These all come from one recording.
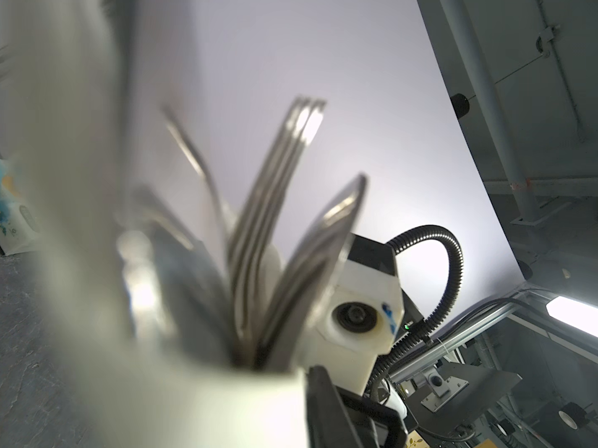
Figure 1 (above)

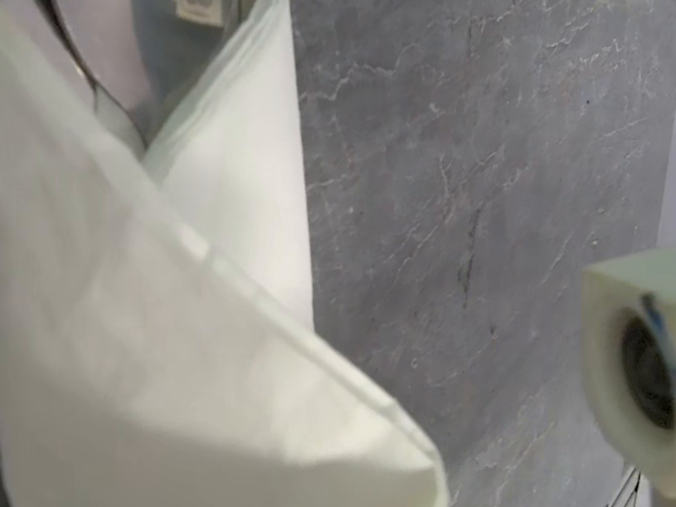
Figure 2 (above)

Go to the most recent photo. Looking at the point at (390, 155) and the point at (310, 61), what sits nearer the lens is the point at (310, 61).
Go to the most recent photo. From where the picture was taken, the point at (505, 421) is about 0.9 feet away.
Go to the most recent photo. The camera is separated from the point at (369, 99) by 0.5 feet.
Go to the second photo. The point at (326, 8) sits 0.5 feet from the camera.
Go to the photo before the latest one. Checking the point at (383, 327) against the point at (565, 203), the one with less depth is the point at (383, 327).
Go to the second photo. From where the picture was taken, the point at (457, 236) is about 0.7 feet away.
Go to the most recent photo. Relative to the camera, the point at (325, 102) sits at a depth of 0.5 feet.
